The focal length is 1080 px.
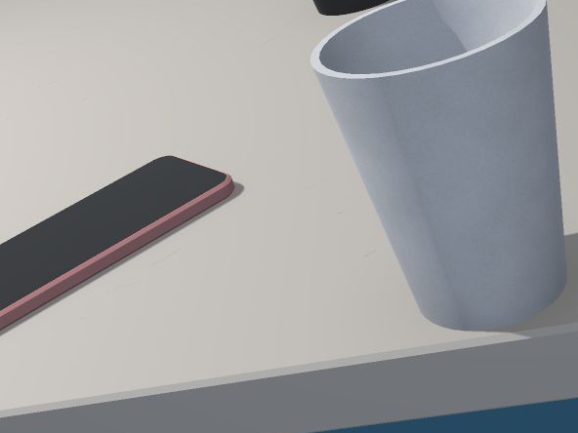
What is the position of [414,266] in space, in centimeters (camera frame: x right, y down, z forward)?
(4.2, 1.7, 35.9)

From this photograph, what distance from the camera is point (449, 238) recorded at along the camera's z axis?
34.2 centimetres

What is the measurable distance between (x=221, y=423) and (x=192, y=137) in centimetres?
24.9

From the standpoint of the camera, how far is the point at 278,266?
0.443 m

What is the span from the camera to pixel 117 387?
0.397 metres

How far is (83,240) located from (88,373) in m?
0.107

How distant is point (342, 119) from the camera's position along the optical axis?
0.339 m

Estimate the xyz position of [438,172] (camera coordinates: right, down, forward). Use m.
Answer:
(0.045, -0.013, 0.328)

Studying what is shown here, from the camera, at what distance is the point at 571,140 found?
0.465 m

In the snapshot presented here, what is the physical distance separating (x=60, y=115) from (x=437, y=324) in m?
0.420

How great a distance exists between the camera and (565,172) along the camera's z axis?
0.442 metres

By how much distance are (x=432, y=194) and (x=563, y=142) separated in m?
0.153

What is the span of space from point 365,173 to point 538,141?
54 mm

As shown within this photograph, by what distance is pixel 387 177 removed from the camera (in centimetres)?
33.8

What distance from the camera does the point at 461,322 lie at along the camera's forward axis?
36.2 cm

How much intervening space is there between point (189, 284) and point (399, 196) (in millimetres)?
140

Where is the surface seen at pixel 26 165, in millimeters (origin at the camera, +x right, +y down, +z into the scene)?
(-160, -31, 652)

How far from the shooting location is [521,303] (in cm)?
35.6
